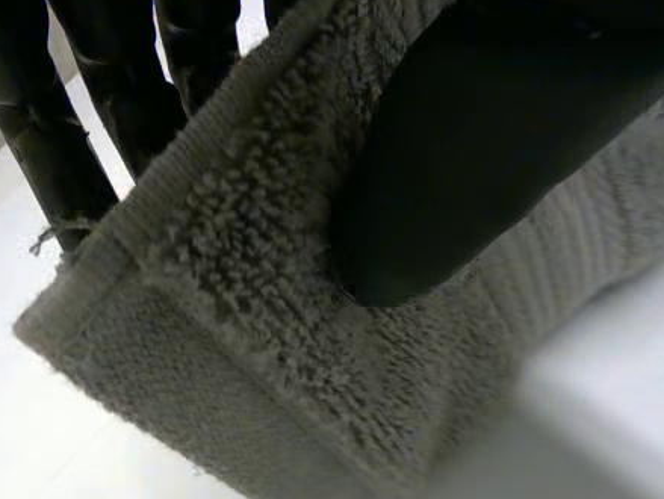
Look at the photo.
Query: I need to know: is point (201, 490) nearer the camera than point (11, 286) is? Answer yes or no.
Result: yes
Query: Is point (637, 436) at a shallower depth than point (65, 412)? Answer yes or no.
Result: yes
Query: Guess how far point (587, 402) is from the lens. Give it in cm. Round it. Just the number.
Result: 19
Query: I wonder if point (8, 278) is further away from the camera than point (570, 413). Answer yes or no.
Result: yes
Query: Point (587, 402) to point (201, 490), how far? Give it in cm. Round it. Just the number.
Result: 15
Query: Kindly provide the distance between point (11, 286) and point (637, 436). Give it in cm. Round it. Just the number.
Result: 43
